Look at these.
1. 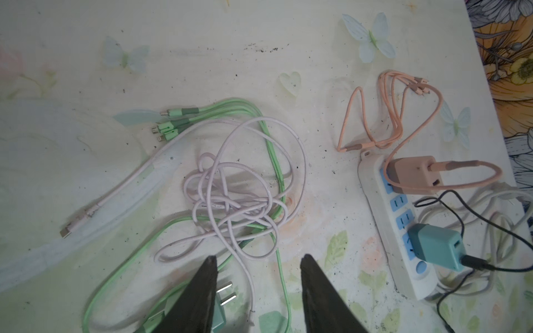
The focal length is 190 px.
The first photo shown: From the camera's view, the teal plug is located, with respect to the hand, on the right.
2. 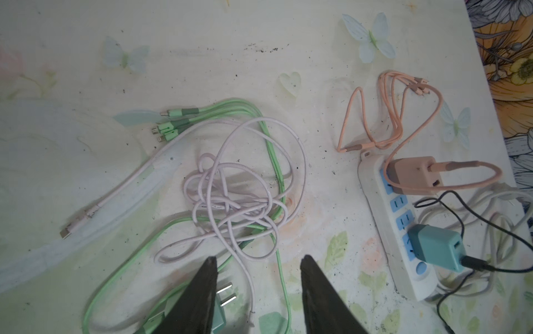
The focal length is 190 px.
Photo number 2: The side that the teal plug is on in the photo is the right.
